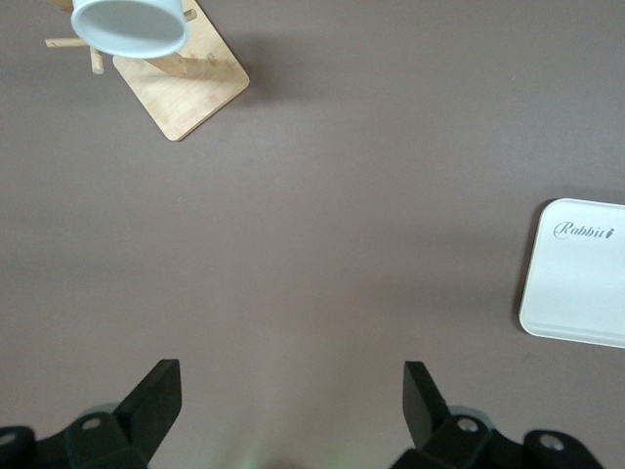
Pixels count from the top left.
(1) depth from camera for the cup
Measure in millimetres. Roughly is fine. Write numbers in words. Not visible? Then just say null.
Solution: three hundred thirty-three millimetres
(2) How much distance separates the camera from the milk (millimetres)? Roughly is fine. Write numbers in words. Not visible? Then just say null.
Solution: null
